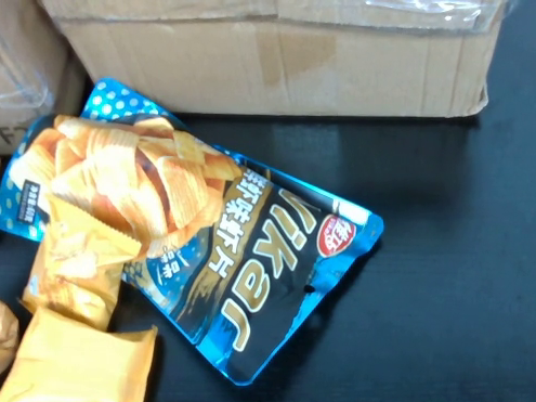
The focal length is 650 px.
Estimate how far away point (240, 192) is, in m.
0.414
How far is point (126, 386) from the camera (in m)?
0.398
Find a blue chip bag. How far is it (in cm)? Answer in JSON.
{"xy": [238, 268], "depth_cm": 39.5}
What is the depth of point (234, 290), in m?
0.390
